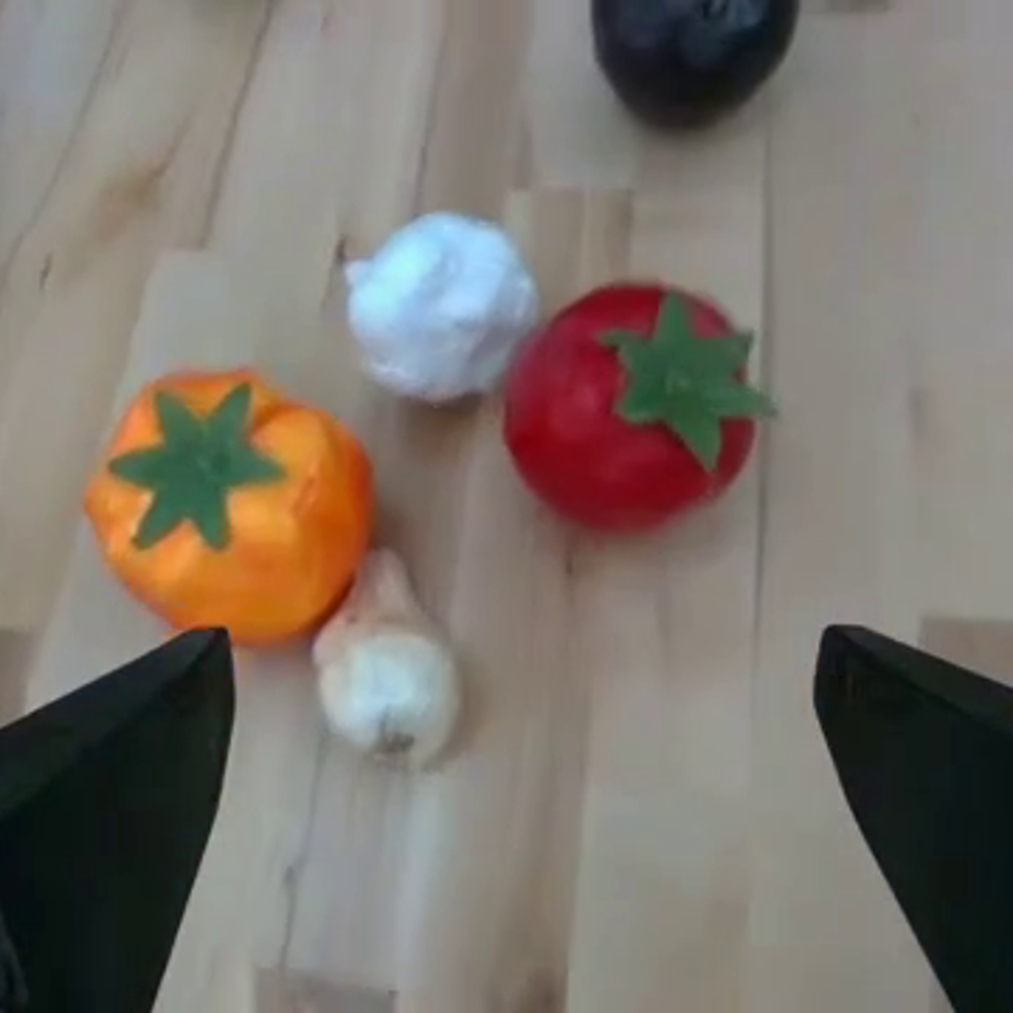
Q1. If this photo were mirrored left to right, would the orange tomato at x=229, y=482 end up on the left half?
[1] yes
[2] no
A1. [2]

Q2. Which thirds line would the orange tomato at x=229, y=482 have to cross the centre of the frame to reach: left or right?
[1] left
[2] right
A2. [2]

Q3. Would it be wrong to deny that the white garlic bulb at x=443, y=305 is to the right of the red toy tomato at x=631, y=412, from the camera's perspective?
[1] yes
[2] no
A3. [2]

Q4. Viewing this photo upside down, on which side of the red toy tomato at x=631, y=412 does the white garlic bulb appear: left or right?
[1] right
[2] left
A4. [1]

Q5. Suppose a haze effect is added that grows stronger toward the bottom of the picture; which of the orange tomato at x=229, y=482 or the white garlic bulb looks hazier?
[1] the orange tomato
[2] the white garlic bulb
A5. [1]

